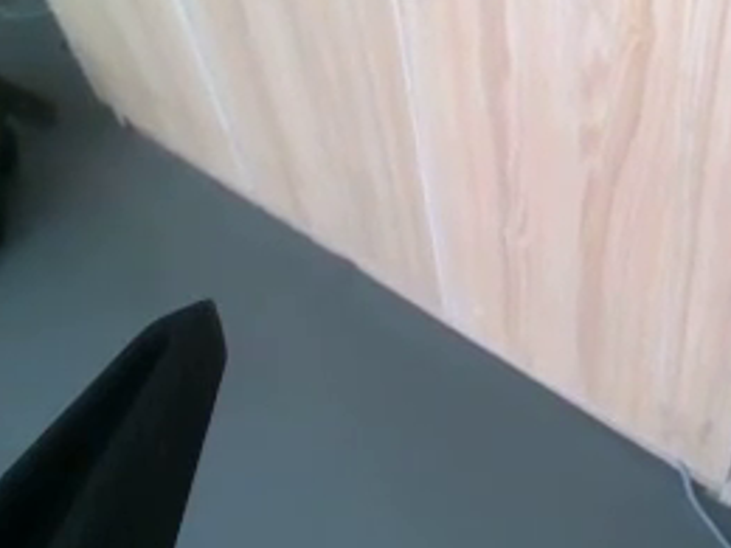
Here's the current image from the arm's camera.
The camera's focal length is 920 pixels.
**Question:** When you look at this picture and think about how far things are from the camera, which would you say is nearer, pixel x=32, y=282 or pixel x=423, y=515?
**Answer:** Pixel x=423, y=515 is closer to the camera.

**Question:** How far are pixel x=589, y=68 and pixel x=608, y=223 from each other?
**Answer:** Estimated: 16.0cm.

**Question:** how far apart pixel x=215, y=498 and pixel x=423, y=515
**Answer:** Roughly 25.7cm in a straight line.

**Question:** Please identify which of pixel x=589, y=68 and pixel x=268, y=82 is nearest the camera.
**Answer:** Pixel x=589, y=68 is in front.

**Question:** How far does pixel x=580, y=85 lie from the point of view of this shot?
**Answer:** Its depth is about 78.6cm.

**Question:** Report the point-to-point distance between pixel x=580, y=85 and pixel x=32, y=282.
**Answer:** It's about 95.3cm.

